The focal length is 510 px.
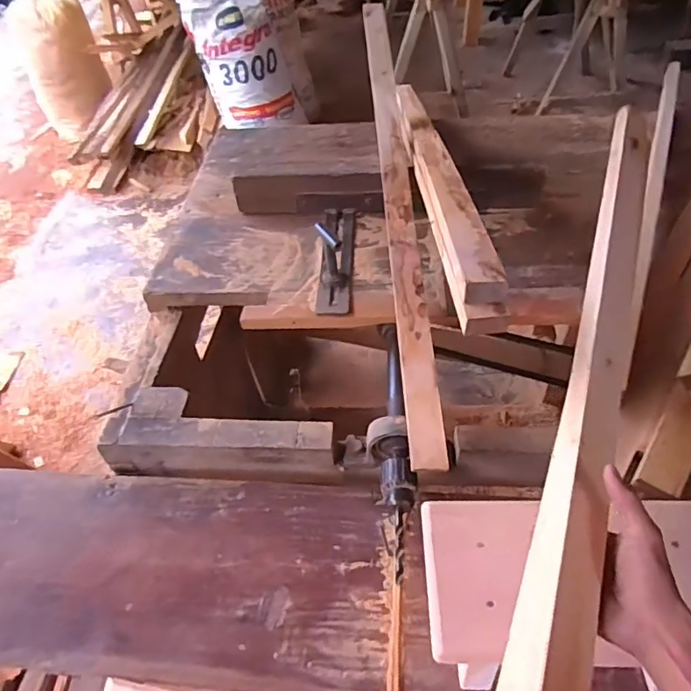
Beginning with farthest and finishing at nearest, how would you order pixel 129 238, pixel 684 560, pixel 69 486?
pixel 129 238
pixel 69 486
pixel 684 560

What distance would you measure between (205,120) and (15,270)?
1.157 m

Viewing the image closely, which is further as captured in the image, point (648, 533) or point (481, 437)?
point (481, 437)

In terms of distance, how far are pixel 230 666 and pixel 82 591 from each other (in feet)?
0.772

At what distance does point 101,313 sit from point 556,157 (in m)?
1.733

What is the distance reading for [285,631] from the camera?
2.302ft

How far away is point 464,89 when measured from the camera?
2574 millimetres

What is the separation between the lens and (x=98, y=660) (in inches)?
27.08

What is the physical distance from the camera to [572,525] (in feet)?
1.514

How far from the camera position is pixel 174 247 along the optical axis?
1.089 meters

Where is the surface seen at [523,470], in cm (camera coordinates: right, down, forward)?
(27.6, 19.3, 79.6)

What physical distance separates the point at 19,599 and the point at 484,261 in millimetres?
761

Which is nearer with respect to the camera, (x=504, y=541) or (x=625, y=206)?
(x=504, y=541)

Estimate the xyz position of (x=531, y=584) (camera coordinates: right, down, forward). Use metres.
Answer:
(0.166, 0.214, 0.459)

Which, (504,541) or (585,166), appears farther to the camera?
(585,166)

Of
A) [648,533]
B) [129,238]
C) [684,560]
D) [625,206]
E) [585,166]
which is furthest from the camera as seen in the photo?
[129,238]

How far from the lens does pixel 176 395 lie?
0.904m

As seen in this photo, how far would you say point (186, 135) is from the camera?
2591mm

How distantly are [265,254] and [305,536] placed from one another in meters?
0.568

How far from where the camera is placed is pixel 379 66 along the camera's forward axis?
1.211 meters

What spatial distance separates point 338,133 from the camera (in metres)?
1.379

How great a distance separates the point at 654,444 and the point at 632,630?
32.4 cm

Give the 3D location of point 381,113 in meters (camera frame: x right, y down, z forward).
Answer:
(0.081, -0.519, 1.147)
